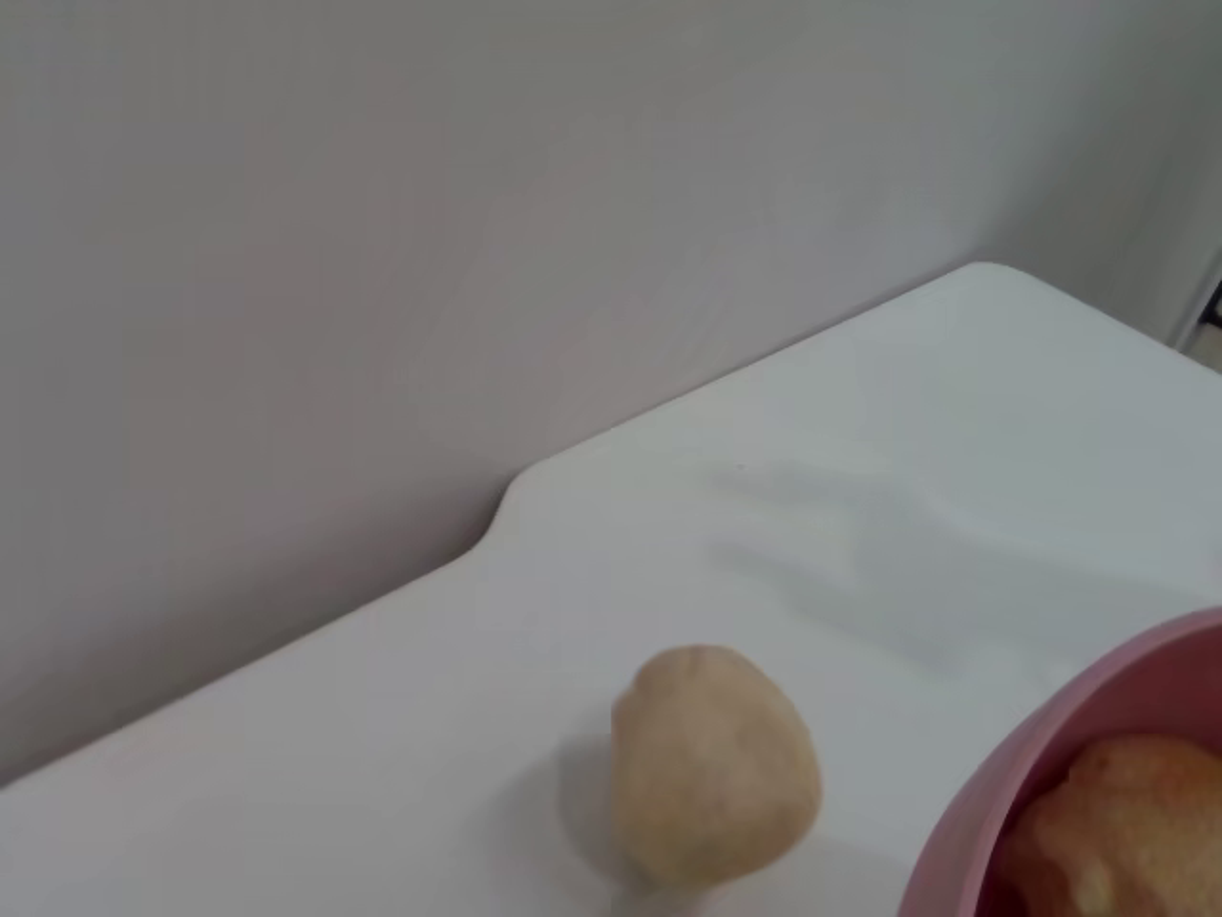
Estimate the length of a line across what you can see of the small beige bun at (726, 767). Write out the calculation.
Physical size ~ 5.4 cm
Edges: (611, 767), (818, 767)
Apparent size = 818 - 611 = 207 px
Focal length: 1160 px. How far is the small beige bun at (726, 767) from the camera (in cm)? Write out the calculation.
Depth = focal length * physical size / apparent size = 1160 * 5.4 / 207 = 30.3 cm
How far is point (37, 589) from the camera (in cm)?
31.1
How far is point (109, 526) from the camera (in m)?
0.32
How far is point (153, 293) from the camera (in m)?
0.29
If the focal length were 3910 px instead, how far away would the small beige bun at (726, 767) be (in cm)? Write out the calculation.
Depth = focal length * physical size / apparent size = 3910 * 5.4 / 207 = 102.0 cm
